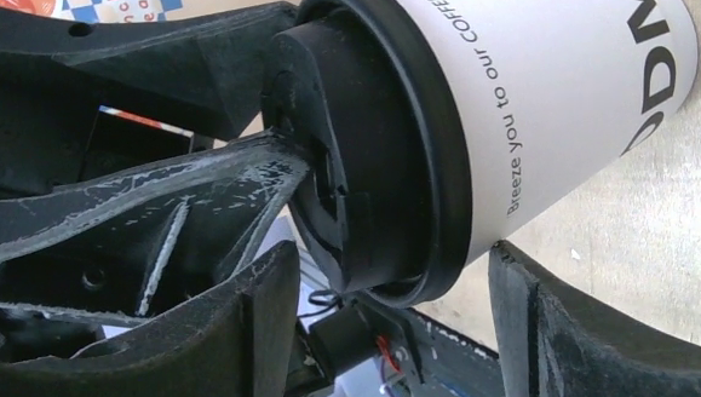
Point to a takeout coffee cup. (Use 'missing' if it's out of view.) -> (556, 91)
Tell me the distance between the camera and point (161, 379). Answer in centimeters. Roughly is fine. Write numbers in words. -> Six centimetres.
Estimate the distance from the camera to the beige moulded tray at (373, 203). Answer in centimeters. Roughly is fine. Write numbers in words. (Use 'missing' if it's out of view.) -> missing
